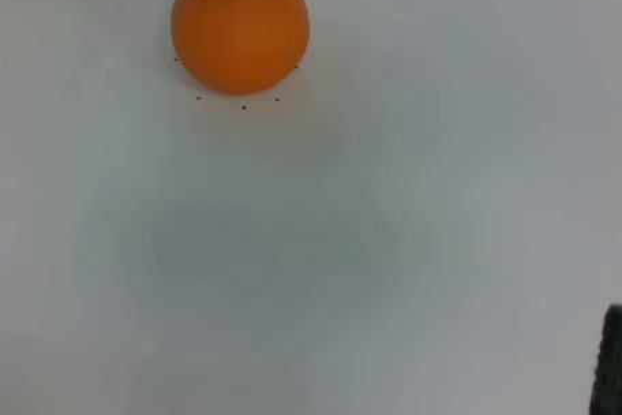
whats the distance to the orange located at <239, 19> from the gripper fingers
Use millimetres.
roughly 295 millimetres
